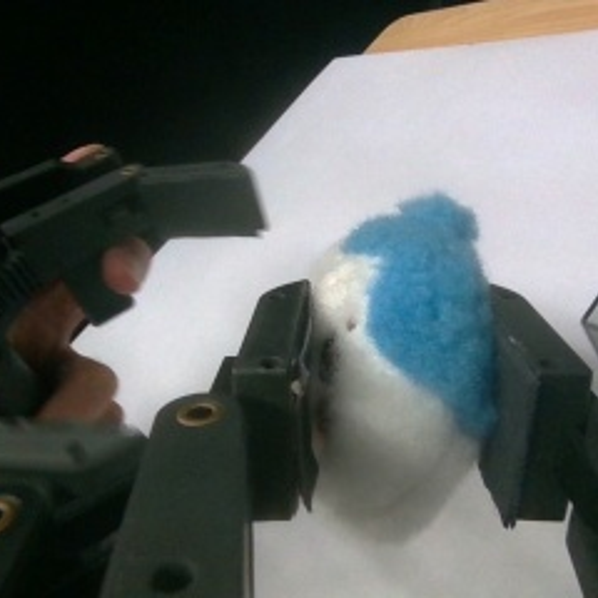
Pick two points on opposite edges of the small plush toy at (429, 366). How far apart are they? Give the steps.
True size ≈ 2.8 cm
Edge pixels: (319, 369), (491, 365)
Size in pixels = sqrt((491 - 319)^2 + (369 - 365)^2) = 172 px
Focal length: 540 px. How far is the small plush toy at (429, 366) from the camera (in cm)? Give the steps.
Depth = focal length * true size / size in pixels = 540 * 2.8 / 172 = 8.8 cm
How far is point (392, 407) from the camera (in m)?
0.09
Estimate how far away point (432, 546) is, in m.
0.22
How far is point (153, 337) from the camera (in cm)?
44.5
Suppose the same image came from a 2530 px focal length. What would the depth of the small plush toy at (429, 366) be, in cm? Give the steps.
Depth = focal length * true size / size in pixels = 2530 * 2.8 / 172 = 41.2 cm
